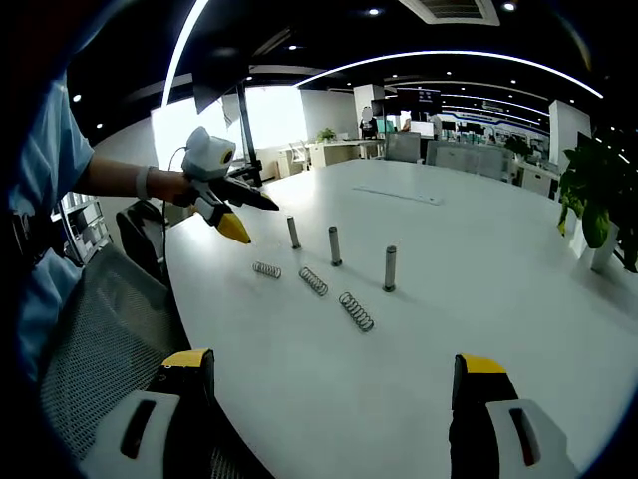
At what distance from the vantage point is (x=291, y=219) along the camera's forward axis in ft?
1.116

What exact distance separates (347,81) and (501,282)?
5.807 metres

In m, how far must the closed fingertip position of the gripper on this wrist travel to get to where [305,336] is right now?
0.092

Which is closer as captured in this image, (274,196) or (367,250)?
(367,250)

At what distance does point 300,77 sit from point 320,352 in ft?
17.383

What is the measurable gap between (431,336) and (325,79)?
18.734 feet

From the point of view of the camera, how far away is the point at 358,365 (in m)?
0.174

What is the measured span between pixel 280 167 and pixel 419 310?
479.6 centimetres

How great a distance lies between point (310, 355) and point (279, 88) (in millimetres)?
5158

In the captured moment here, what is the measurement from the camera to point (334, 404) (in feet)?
0.474

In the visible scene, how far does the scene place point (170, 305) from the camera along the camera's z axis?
11.51 inches

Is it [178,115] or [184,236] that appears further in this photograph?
[178,115]

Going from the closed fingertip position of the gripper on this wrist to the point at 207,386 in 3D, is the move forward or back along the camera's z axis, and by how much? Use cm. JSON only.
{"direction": "back", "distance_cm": 5.6}

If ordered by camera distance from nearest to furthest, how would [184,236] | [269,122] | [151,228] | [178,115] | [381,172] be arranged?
1. [184,236]
2. [381,172]
3. [151,228]
4. [178,115]
5. [269,122]

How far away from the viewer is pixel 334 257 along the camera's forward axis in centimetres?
30.5

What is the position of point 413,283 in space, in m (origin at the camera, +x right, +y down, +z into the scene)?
(0.109, 0.038, 0.256)

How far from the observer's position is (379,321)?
0.215 metres

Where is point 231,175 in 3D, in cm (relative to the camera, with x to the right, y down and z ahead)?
(-45.1, -36.8, 86.3)

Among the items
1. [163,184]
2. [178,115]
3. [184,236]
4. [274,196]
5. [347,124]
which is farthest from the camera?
[347,124]

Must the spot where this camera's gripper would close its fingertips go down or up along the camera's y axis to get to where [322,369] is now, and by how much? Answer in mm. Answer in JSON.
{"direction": "down", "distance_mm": 45}

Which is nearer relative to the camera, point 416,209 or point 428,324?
point 428,324

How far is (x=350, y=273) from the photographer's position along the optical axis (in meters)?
0.289

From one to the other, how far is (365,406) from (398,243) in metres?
0.260

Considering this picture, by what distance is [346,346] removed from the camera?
7.64 inches

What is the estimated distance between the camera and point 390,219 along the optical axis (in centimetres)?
42.3

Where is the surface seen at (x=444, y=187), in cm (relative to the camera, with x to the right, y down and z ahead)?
(37.6, -21.9, 59.3)

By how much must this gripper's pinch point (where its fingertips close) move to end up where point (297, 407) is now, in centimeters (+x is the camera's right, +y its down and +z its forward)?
(-3.0, 6.8, 1.8)
